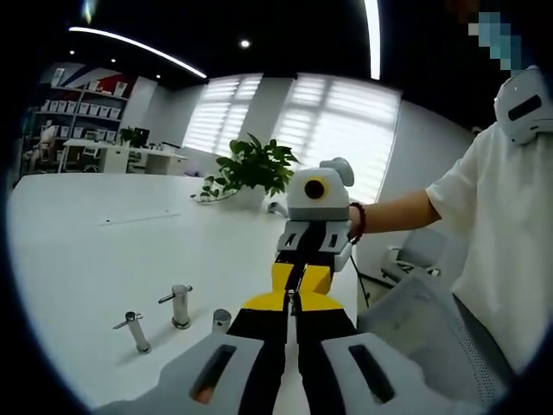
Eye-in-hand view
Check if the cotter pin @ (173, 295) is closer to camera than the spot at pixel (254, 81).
Yes.
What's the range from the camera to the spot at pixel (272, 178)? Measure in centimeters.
85.7 cm.
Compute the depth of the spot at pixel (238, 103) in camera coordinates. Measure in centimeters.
298.8 cm.
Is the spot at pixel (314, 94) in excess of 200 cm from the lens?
Yes.
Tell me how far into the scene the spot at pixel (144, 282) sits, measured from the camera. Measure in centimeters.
21.0 cm.
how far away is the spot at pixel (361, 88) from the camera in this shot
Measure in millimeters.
2158 mm.
